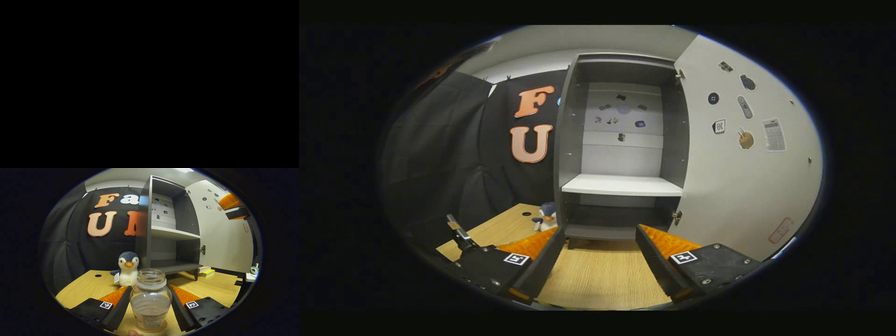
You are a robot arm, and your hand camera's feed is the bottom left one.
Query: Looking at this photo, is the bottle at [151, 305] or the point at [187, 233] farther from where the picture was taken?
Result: The point at [187, 233] sits farther back.
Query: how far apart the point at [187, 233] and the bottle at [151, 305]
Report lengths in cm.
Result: ~38.3 centimeters
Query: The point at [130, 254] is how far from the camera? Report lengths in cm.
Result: Depth: 33.8 centimeters.
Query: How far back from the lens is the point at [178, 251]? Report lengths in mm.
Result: Roughly 618 millimeters from the viewpoint.
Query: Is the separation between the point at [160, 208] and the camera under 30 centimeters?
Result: No
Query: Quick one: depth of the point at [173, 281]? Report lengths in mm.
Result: The camera is 461 millimeters from the point at [173, 281].
